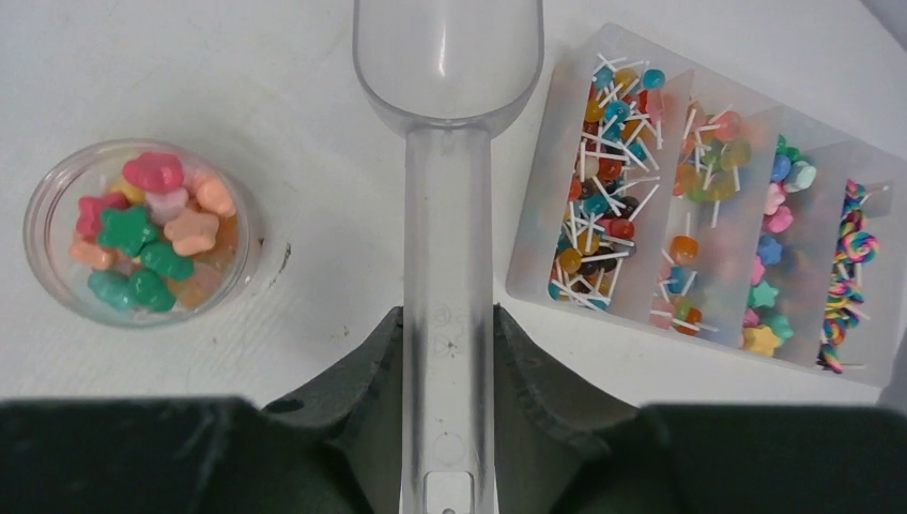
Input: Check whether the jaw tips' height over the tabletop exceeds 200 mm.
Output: No.
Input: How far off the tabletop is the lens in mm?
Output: Approximately 284 mm.
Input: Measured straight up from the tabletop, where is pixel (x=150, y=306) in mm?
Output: Approximately 43 mm.
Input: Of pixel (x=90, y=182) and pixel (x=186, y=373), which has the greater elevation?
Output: Pixel (x=90, y=182).
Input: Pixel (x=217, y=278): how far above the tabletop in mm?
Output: Approximately 47 mm.
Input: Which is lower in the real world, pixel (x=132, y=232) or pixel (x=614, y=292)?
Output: Pixel (x=614, y=292).
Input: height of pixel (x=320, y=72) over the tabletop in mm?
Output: Approximately 0 mm.
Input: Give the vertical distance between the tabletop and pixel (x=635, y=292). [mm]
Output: Approximately 40 mm.
